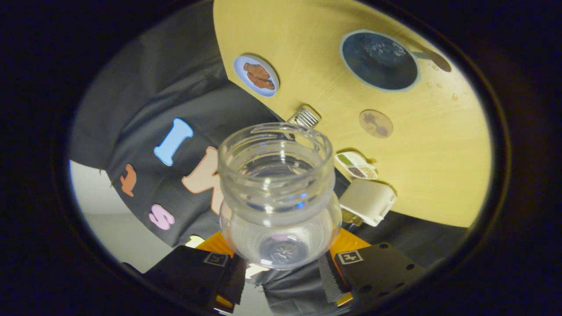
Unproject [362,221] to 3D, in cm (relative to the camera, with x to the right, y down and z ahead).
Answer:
(29.1, 25.0, 44.6)

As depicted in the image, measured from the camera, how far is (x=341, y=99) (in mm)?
274

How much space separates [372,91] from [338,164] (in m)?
0.436

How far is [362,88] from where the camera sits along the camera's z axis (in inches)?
7.92

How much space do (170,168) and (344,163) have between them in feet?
2.959

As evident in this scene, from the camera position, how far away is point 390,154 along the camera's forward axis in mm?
300

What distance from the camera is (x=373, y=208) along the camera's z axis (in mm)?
389

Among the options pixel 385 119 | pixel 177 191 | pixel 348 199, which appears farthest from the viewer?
pixel 177 191

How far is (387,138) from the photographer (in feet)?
0.872

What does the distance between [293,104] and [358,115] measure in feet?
0.726

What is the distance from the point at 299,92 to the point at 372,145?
0.844 feet

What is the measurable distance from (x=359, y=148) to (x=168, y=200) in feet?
3.351

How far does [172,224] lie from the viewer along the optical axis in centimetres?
64.6

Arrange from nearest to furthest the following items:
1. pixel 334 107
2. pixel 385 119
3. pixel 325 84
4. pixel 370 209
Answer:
1. pixel 385 119
2. pixel 325 84
3. pixel 334 107
4. pixel 370 209

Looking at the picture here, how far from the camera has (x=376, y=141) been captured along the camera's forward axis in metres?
0.305

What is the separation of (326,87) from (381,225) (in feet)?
3.113

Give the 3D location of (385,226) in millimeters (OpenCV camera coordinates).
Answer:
(646, 463, 672)

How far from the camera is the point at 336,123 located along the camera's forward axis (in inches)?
14.72

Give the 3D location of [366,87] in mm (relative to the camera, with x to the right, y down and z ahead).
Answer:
(146, -157, 193)

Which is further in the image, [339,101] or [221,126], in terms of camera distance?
[221,126]

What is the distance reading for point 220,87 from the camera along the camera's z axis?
24.86 inches

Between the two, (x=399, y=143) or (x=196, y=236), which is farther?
(x=196, y=236)
